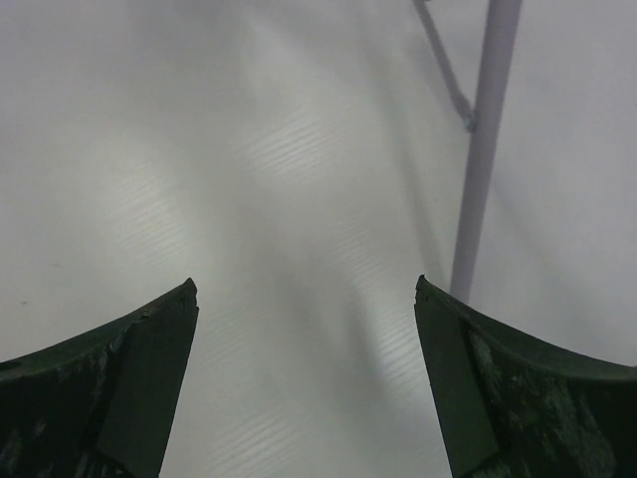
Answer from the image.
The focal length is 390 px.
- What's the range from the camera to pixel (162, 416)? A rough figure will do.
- 0.12m
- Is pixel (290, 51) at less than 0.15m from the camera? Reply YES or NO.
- NO
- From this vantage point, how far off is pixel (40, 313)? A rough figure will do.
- 0.30m
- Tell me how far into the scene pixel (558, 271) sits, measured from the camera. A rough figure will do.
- 0.29m
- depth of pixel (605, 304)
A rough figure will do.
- 0.28m
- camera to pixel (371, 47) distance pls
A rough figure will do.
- 0.32m
